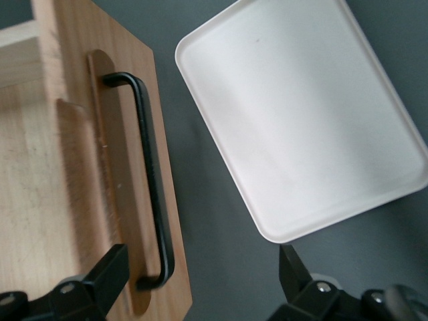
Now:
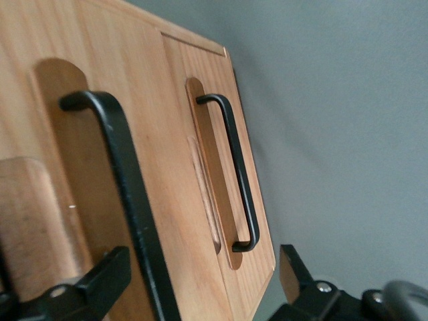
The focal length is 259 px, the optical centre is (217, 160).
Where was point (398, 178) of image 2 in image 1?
hidden
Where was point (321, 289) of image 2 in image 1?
on the gripper
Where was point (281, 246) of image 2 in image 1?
on the gripper
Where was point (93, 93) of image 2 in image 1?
moved
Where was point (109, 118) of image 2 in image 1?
moved
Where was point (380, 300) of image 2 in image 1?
on the gripper
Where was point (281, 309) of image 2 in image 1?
on the gripper
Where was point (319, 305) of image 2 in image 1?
on the gripper
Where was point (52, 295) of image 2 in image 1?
on the gripper
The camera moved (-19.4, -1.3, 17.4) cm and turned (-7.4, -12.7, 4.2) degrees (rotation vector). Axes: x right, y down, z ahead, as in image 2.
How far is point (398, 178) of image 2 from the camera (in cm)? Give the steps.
In image 1: hidden, so can't triangulate
Estimated depth ≈ 31.4 cm
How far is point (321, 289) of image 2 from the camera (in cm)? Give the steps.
In image 1: it moves with the camera, so can't triangulate
Estimated depth ≈ 9.3 cm
